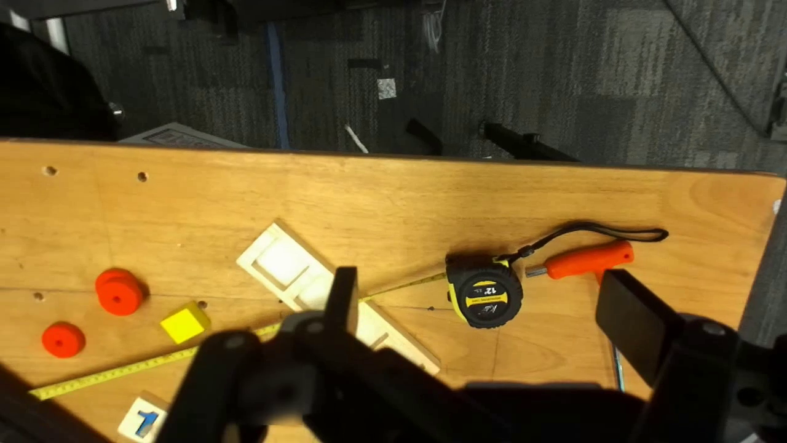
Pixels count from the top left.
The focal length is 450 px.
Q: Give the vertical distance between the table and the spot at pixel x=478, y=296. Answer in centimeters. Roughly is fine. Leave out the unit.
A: 3
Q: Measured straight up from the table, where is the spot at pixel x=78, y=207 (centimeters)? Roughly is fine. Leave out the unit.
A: 0
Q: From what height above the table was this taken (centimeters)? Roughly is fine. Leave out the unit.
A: 38
